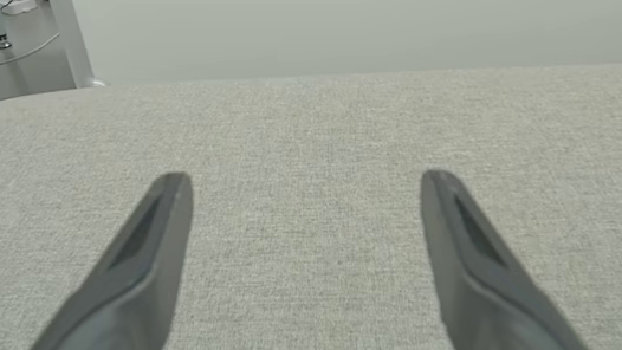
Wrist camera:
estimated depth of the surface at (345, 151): 34cm.
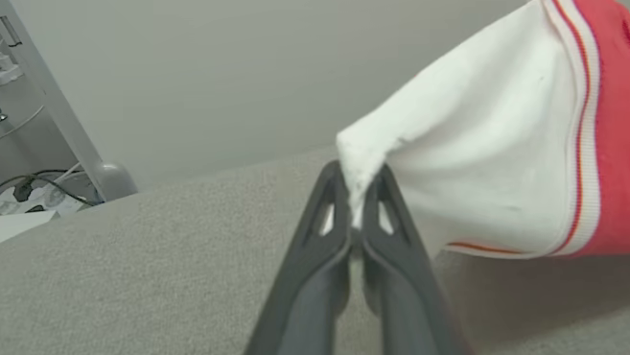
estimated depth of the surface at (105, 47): 53cm.
